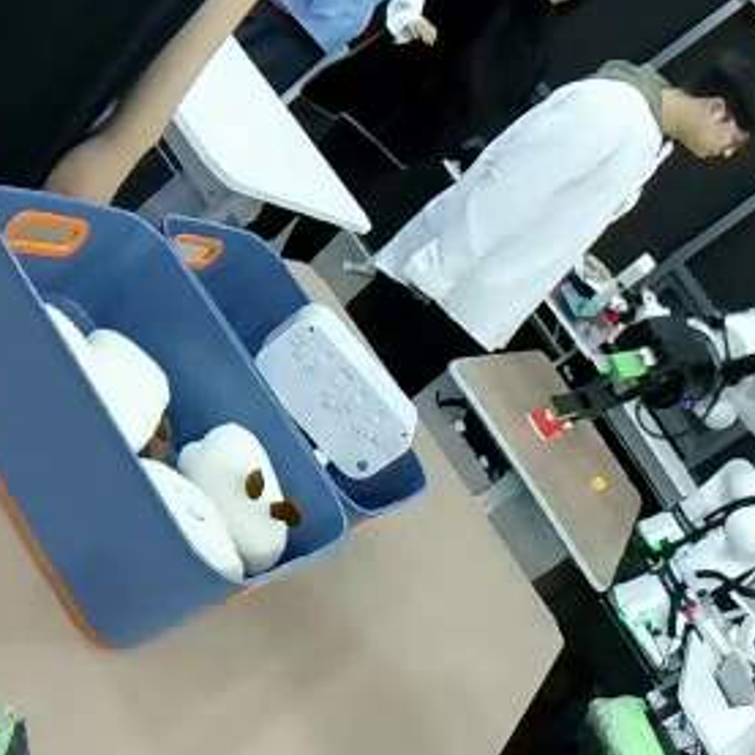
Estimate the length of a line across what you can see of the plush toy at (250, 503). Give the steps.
True size: about 8.9 cm
Edge pixels: (207, 436), (282, 553)
Size in pixels = sqrt((282 - 207)^2 + (553 - 436)^2) = 139 px
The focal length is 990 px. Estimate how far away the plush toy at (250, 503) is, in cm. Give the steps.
Distance = focal length * true size / size in pixels = 990 * 8.9 / 139 = 63.4 cm
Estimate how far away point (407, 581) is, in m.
0.922
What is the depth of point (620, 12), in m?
4.216
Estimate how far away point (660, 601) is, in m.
2.113
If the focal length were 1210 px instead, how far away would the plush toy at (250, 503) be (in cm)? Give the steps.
Distance = focal length * true size / size in pixels = 1210 * 8.9 / 139 = 77.5 cm
